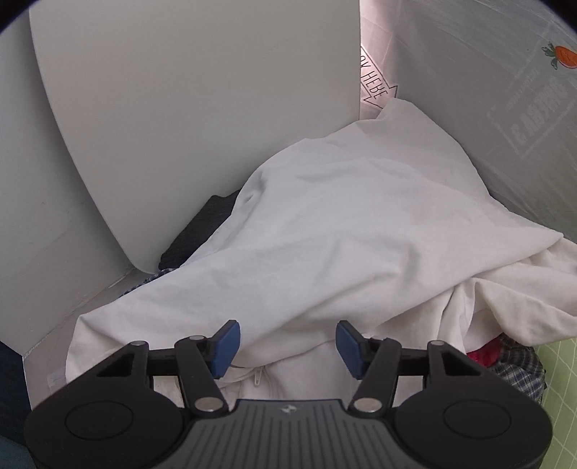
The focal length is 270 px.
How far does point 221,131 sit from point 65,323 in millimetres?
292

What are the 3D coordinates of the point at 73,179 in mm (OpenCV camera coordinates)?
(-196, -77, 179)

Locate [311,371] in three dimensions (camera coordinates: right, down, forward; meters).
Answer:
(0.015, 0.070, 0.165)

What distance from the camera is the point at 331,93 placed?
30.1 centimetres

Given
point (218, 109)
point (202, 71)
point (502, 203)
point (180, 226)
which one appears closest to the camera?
point (202, 71)

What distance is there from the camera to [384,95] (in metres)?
0.345

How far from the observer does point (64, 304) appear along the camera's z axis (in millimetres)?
232

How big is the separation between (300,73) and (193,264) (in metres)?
0.242

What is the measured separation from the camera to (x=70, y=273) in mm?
224

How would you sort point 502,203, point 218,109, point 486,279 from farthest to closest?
point 502,203 → point 218,109 → point 486,279

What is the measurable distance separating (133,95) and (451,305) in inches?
11.00

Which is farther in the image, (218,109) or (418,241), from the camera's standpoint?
(218,109)

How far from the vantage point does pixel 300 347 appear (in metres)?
0.165

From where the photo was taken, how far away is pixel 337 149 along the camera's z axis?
1.015ft

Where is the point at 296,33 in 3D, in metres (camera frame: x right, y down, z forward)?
(0.010, -0.252, 0.215)

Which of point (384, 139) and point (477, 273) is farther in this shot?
point (384, 139)

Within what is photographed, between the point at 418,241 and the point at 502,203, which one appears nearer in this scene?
the point at 418,241

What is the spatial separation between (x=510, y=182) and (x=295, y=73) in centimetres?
32.7

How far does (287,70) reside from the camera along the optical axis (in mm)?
241

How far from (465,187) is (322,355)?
0.986 ft

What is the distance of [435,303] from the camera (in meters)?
0.150

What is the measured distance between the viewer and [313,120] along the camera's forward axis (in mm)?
310

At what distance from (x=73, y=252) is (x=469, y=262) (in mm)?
366
